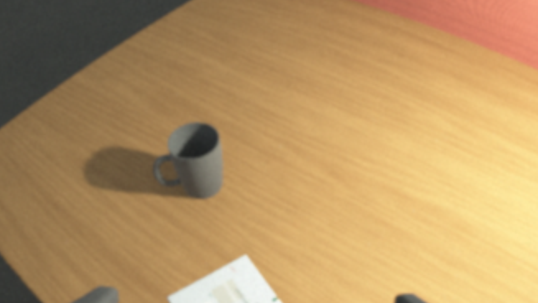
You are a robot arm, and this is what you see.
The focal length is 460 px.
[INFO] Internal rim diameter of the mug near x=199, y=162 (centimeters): 6.9
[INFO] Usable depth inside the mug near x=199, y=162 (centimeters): 8.6
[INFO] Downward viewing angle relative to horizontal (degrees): 46
